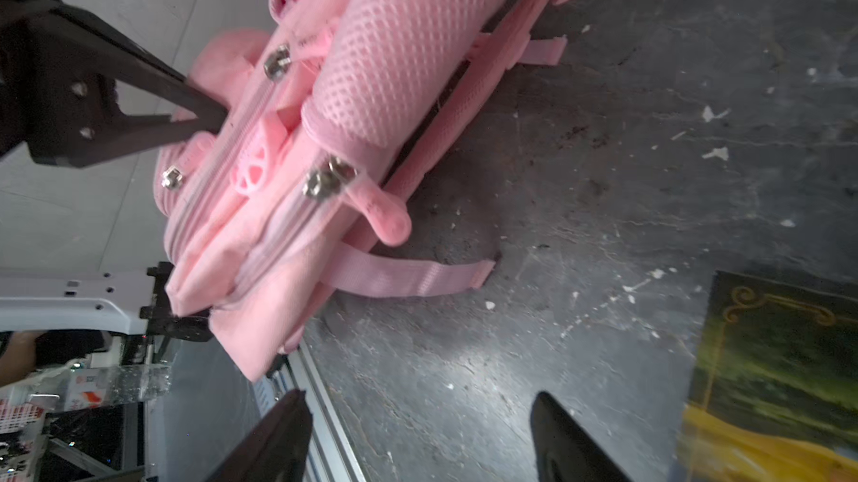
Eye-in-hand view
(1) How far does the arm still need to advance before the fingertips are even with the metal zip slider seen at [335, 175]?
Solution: about 2.5 in
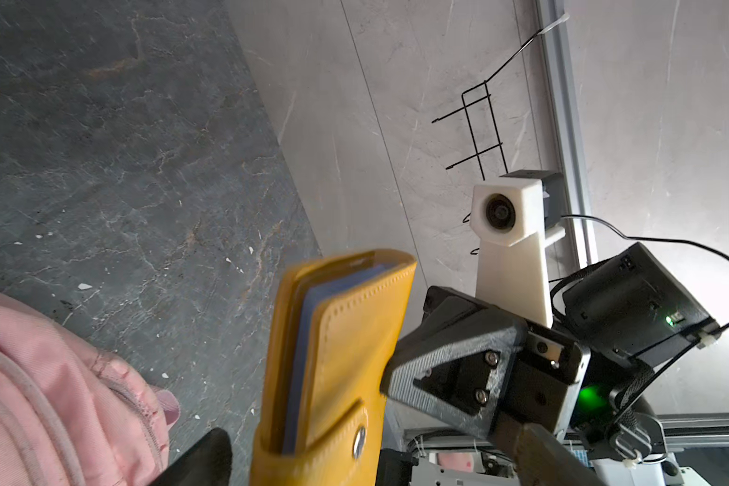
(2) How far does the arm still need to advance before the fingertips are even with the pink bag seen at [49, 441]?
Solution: about 2.4 in
